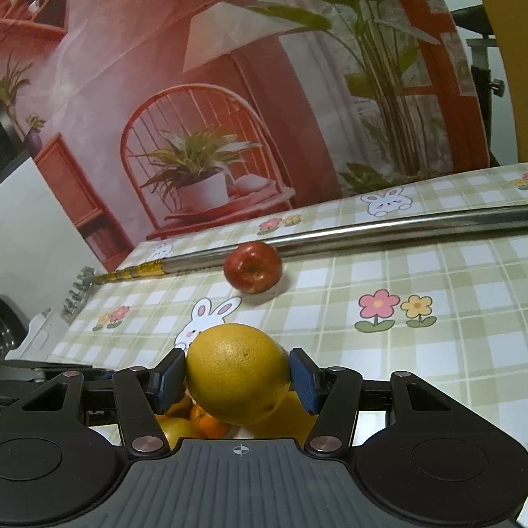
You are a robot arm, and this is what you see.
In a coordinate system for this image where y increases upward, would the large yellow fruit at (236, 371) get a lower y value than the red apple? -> Yes.
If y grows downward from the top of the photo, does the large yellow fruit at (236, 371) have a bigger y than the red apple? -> Yes.
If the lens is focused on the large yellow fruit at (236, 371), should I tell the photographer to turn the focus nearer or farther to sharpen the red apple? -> Farther.
